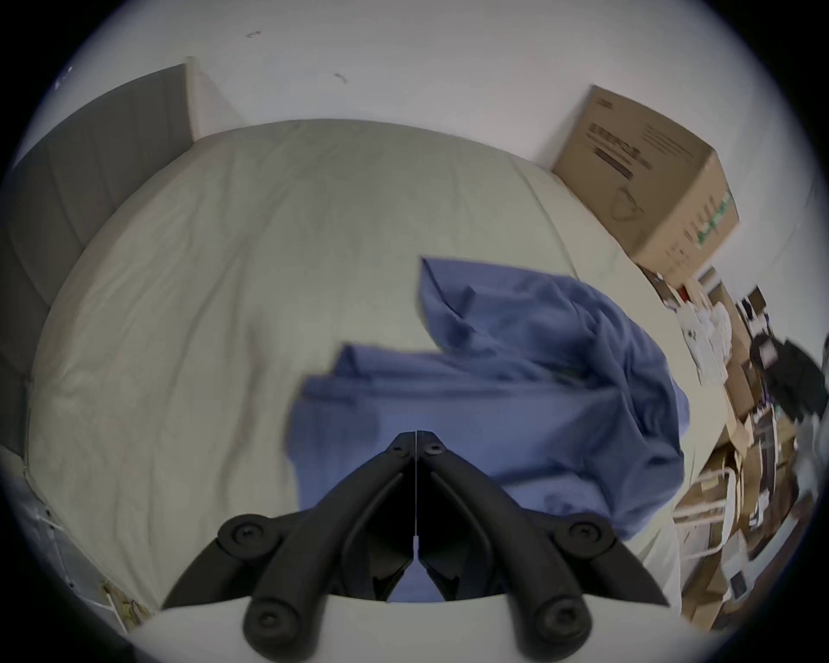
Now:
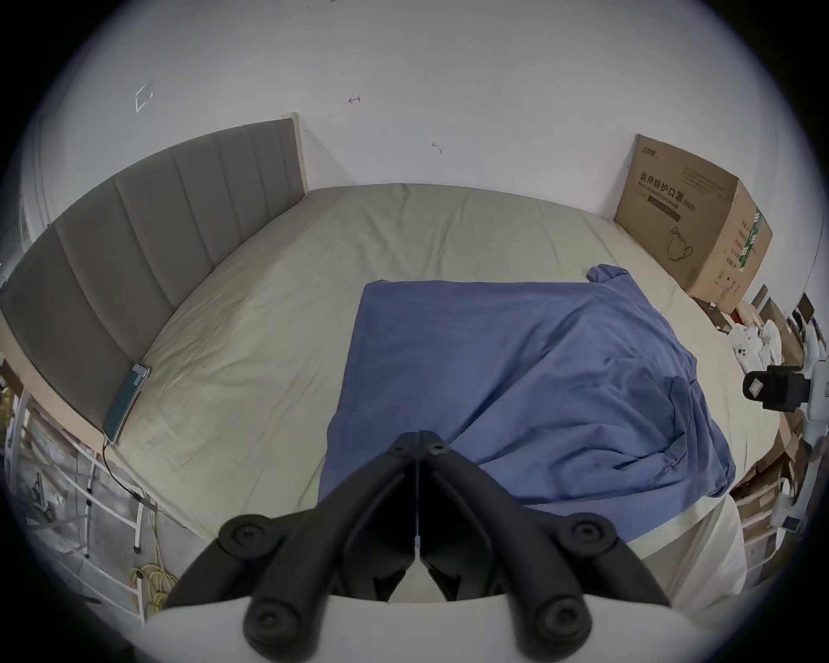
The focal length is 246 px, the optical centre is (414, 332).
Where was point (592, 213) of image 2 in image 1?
[525, 159]
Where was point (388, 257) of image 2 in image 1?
[221, 207]
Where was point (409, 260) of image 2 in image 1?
[242, 208]
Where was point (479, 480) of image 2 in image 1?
on the gripper
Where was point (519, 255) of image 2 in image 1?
[399, 190]
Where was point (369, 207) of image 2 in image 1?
[241, 149]
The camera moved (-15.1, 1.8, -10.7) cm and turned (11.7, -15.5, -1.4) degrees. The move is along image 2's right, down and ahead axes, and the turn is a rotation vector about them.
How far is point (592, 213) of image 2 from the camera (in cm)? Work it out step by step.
In image 1: (525, 159)
Lens distortion: too large to triangulate
Depth ≈ 87.2 cm
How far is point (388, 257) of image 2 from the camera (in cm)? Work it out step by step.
In image 1: (221, 207)
Lens distortion: too large to triangulate
Depth ≈ 47.4 cm
